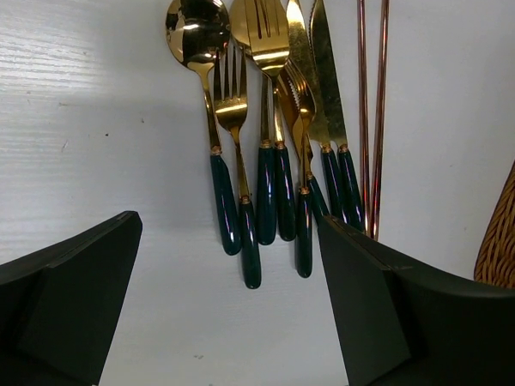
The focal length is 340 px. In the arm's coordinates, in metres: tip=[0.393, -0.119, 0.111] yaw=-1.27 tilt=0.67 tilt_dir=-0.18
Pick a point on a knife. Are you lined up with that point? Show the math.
Knife: at (321, 43)
Where the gripper would land if lowered straight down: (184, 168)
Error right in the picture ~ 0.099 m
Error up in the picture ~ 0.084 m
Picture right, in the arm's axes = (cos(yaw), sin(yaw)) = (cos(-1.27), sin(-1.27)) = (0.296, -0.955)
Picture up, in the arm's axes = (-sin(yaw), cos(yaw)) = (0.955, 0.296)
Move = error right * picture right + error up * picture up = 0.099 * (0.296, -0.955) + 0.084 * (0.955, 0.296) = (0.110, -0.070) m
Goal = tip + move = (0.393, -0.119) + (0.110, -0.070) = (0.503, -0.189) m
Distance to move = sqrt(0.110**2 + (-0.070)**2) = 0.130 m
Lined up (within 0.02 m)? 0.130 >= 0.02, so no
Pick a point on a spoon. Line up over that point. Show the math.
Spoon: at (197, 17)
Where the gripper would land if lowered straight down: (184, 168)
Error right in the picture ~ 0.008 m
Error up in the picture ~ 0.094 m
Picture right, in the arm's axes = (cos(yaw), sin(yaw)) = (cos(-1.27), sin(-1.27)) = (0.296, -0.955)
Picture up, in the arm's axes = (-sin(yaw), cos(yaw)) = (0.955, 0.296)
Move = error right * picture right + error up * picture up = 0.008 * (0.296, -0.955) + 0.094 * (0.955, 0.296) = (0.092, 0.020) m
Goal = tip + move = (0.393, -0.119) + (0.092, 0.020) = (0.485, -0.099) m
Distance to move = sqrt(0.092**2 + 0.020**2) = 0.094 m
Lined up to begin with (within 0.02 m)? 0.094 >= 0.02, so no
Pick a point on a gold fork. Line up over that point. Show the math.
Gold fork: at (232, 105)
Where the gripper would land if lowered straight down: (184, 168)
Error right in the picture ~ 0.033 m
Error up in the picture ~ 0.043 m
Picture right, in the arm's axes = (cos(yaw), sin(yaw)) = (cos(-1.27), sin(-1.27)) = (0.296, -0.955)
Picture up, in the arm's axes = (-sin(yaw), cos(yaw)) = (0.955, 0.296)
Move = error right * picture right + error up * picture up = 0.033 * (0.296, -0.955) + 0.043 * (0.955, 0.296) = (0.051, -0.019) m
Goal = tip + move = (0.393, -0.119) + (0.051, -0.019) = (0.444, -0.138) m
Distance to move = sqrt(0.051**2 + (-0.019)**2) = 0.054 m
Lined up to begin with (within 0.02 m)? 0.054 >= 0.02, so no
